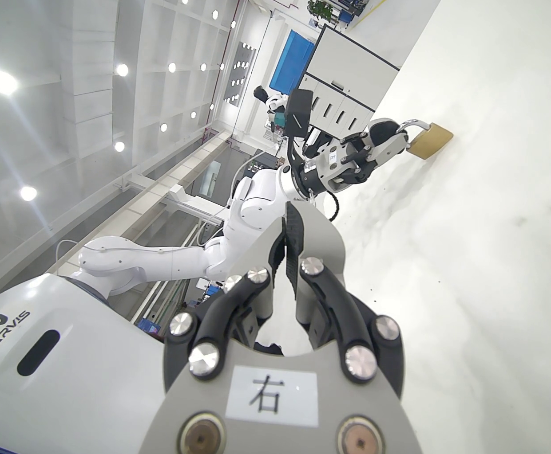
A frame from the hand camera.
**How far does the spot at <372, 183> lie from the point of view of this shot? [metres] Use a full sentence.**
Measured from the camera, the spot at <372, 183> is 0.399 metres away.

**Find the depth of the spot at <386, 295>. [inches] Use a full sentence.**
The spot at <386, 295> is at a depth of 10.5 inches.

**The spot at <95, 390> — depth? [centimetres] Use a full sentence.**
Measured from the camera, the spot at <95, 390> is 30.4 centimetres away.

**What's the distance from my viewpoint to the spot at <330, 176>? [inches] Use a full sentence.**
Along the camera's viewing axis, the spot at <330, 176> is 11.4 inches out.

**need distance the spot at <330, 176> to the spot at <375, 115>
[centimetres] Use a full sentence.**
distance from the spot at <330, 176> to the spot at <375, 115> is roughly 32.6 centimetres

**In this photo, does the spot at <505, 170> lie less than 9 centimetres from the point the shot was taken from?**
Nope.

